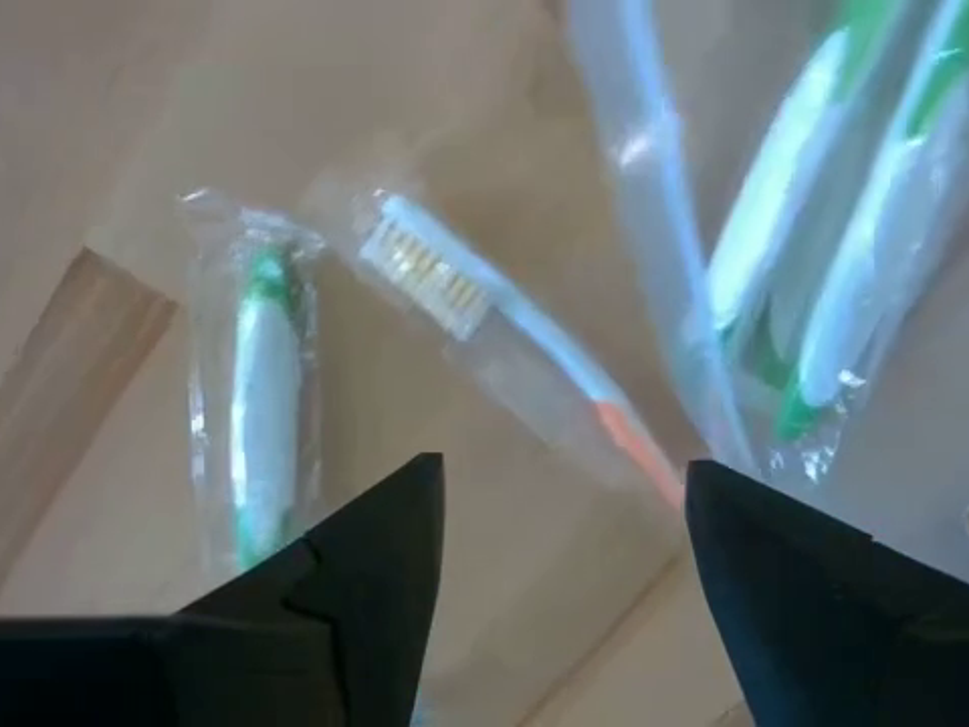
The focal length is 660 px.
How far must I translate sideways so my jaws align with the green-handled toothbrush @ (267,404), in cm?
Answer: left by 6.4 cm
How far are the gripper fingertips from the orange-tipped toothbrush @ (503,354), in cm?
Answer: approx. 5.0 cm
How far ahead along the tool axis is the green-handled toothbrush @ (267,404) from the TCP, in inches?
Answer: approx. 1.5 in
